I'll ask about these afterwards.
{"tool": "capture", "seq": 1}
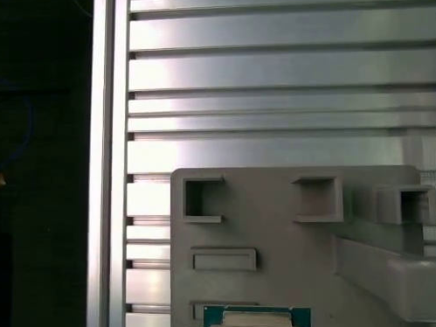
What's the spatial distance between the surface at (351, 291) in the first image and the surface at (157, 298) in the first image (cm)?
17.1 centimeters.

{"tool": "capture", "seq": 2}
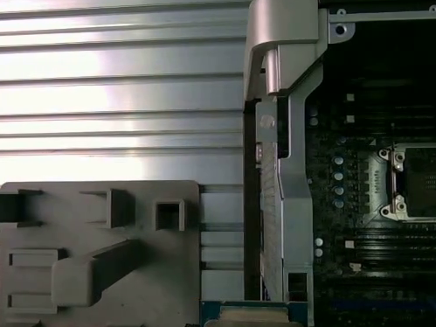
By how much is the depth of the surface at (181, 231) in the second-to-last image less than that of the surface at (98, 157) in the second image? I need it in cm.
6.2 centimeters.

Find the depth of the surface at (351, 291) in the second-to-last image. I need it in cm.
29.3 centimeters.

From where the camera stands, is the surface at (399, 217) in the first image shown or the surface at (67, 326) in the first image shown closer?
The surface at (399, 217) in the first image shown.

